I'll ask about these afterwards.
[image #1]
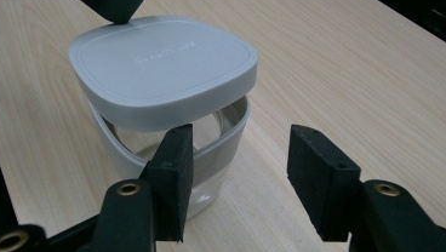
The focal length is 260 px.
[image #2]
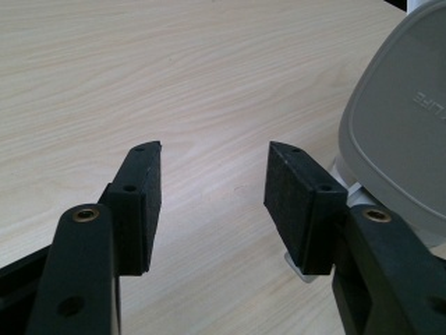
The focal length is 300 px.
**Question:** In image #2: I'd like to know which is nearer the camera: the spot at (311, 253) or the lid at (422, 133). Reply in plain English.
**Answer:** That would be the spot at (311, 253).

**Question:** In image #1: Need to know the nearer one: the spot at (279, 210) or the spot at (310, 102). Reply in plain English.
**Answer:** Should be the spot at (279, 210).

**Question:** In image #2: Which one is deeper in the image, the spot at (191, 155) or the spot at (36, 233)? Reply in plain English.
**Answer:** The spot at (191, 155) is farther.

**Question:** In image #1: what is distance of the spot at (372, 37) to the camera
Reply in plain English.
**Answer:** The depth is 40.3 cm.

